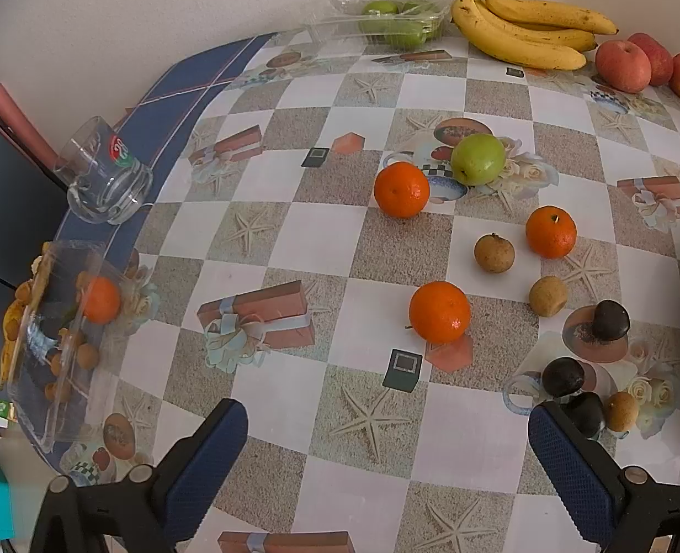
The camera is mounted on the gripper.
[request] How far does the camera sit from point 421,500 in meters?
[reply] 0.166
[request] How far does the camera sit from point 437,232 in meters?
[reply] 0.239
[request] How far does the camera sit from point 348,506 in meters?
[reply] 0.175
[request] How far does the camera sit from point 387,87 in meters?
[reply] 0.321
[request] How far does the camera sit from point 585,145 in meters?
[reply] 0.237
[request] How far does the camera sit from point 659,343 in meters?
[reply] 0.158
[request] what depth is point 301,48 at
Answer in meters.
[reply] 0.418
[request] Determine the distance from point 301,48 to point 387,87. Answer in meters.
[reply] 0.198
